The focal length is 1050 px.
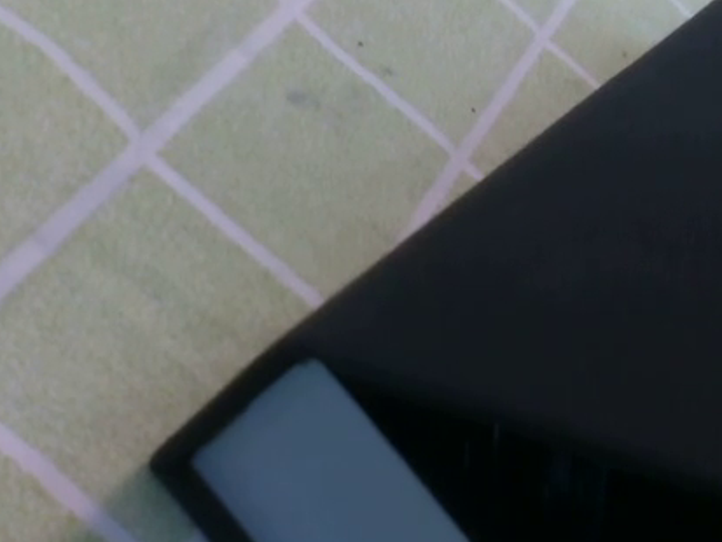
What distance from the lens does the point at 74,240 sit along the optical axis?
0.14 m

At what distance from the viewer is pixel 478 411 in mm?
105

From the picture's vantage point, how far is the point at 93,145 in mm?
145

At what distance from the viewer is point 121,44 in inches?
6.17

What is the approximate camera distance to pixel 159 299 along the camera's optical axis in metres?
0.14

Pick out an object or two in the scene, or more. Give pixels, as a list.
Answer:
- lid [642,228]

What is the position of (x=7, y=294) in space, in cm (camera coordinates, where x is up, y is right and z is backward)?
(-0.3, -4.4, -12.8)

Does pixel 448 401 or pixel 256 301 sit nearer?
pixel 448 401

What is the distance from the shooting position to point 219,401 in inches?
4.82

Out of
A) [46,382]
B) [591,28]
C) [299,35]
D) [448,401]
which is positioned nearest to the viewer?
[448,401]

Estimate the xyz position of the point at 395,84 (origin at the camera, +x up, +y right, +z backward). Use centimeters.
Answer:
(3.3, 0.6, -18.7)

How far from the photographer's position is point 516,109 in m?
0.20

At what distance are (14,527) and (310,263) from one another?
59mm

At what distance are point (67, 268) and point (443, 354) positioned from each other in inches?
2.11

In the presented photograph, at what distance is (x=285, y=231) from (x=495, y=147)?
2.08 inches

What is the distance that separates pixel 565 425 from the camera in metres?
0.10

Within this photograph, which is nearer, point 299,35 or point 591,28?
point 299,35
